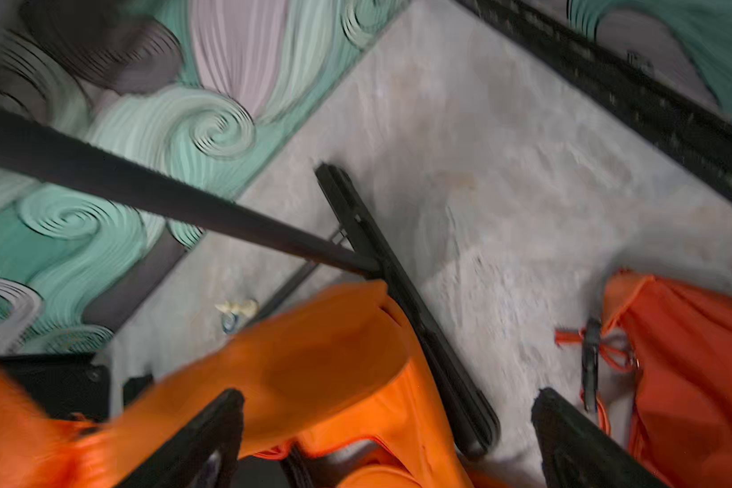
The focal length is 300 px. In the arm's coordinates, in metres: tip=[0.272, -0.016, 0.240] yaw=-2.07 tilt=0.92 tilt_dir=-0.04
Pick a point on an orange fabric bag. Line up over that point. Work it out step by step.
Orange fabric bag: at (717, 413)
Going straight down, the gripper lands at: (506, 366)
Offset right in the picture ≈ 0.130 m
Offset up in the picture ≈ -0.018 m
Picture right, in the arm's axes = (cos(yaw), sin(yaw)) = (cos(-2.07), sin(-2.07)) = (-0.479, -0.878)
Picture up, in the arm's axes = (-sin(yaw), cos(yaw)) = (0.878, -0.479)
Move = offset right · picture right + offset up · picture up = 0.130 · (-0.479, -0.878) + (-0.018) · (0.878, -0.479) = (-0.078, -0.106) m
Goal = tip + move = (0.272, -0.016) + (-0.078, -0.106) = (0.194, -0.122) m
Length of the move = √((-0.078)² + (-0.106)²) = 0.132 m
Lined up already (within 0.02 m)? 0.132 ≥ 0.02, so no
